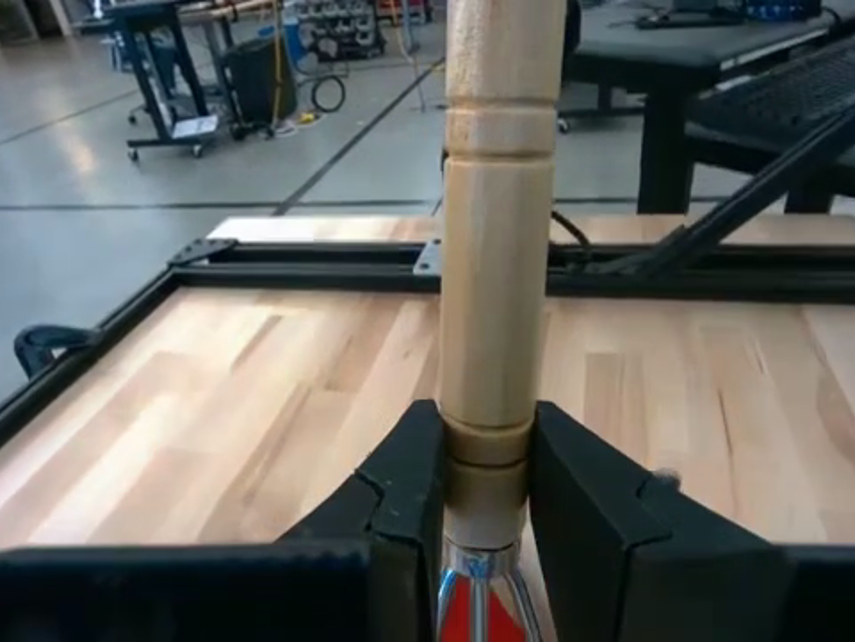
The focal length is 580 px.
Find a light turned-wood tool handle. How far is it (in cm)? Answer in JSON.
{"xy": [504, 32], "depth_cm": 7.7}
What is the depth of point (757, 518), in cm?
33.3
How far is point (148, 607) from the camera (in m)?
0.04
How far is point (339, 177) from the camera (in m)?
3.63
